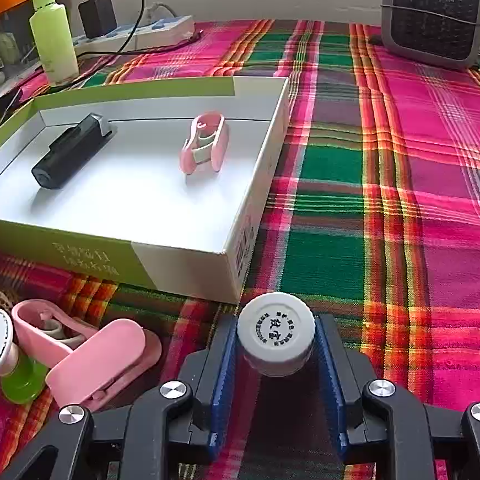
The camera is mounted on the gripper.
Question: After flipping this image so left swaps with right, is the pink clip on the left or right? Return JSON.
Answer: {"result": "right"}

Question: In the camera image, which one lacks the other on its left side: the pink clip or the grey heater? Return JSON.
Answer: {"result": "the pink clip"}

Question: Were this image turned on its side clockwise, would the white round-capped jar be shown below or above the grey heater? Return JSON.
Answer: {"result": "above"}

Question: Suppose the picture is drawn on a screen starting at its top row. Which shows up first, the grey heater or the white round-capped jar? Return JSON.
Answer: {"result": "the grey heater"}

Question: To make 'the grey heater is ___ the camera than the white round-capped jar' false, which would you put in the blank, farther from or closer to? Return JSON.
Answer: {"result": "closer to"}

